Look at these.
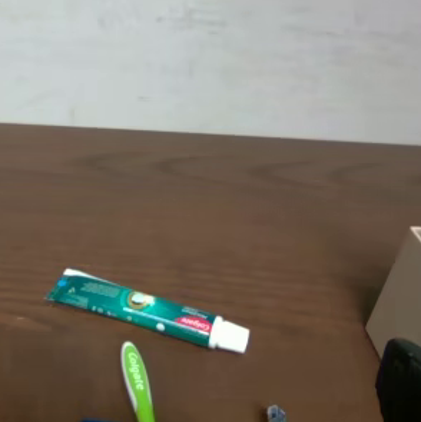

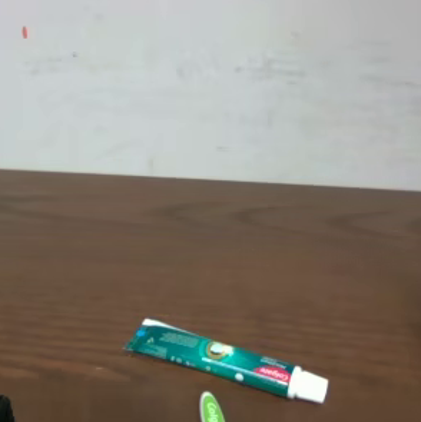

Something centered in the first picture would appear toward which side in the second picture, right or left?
right
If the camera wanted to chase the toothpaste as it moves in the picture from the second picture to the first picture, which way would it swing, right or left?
left
